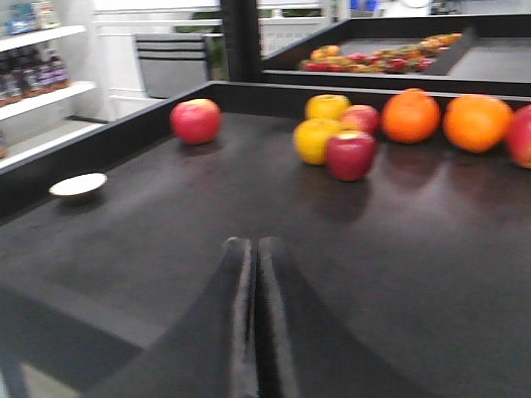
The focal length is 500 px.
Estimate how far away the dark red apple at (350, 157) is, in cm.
77.6
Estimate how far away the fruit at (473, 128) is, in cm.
81.6
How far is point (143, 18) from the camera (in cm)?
237.3
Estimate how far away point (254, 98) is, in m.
1.135
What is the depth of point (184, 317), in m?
0.081
